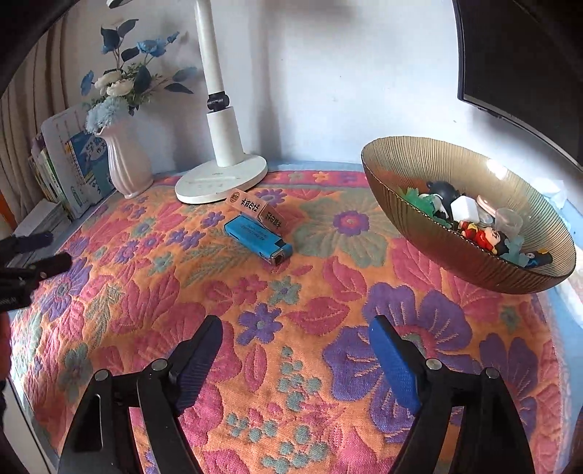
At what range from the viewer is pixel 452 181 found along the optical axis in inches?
10.07

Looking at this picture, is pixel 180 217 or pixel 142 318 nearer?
pixel 142 318

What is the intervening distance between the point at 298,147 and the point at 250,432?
0.423 m

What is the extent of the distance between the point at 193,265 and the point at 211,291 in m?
0.042

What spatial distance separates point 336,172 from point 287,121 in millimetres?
148

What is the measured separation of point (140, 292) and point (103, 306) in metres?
0.054

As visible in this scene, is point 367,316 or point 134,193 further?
point 134,193

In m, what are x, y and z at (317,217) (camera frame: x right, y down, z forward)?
(0.026, -0.045, 0.244)

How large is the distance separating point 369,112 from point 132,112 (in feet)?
1.445

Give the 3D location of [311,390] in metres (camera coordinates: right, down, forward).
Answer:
(0.011, 0.080, 0.119)

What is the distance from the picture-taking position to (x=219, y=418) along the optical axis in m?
0.106

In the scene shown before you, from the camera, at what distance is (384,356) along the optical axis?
8.6cm

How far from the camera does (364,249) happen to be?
0.202 metres

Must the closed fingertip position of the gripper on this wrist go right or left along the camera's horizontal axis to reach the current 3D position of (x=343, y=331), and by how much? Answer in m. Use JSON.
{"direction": "right", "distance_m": 0.033}

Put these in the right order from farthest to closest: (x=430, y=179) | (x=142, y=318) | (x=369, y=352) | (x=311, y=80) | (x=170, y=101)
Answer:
(x=170, y=101) > (x=311, y=80) > (x=430, y=179) > (x=142, y=318) > (x=369, y=352)

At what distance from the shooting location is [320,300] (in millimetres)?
166

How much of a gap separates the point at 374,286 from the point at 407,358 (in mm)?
103

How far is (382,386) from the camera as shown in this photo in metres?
0.114

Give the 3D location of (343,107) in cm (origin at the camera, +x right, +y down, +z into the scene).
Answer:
(8.3, -25.7, 31.2)

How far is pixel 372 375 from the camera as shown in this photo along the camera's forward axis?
0.395ft

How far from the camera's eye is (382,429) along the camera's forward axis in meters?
0.094

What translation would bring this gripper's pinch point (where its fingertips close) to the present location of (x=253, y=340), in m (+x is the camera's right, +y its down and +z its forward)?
(-0.029, 0.020, 0.017)

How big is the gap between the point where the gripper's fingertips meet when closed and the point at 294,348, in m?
0.025

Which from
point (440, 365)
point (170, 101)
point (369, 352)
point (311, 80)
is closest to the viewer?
point (440, 365)

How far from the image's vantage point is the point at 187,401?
0.201 ft

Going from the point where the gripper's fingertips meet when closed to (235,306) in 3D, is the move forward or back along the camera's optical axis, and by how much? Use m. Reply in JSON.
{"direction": "forward", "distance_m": 0.039}

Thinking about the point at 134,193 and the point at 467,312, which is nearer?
the point at 467,312
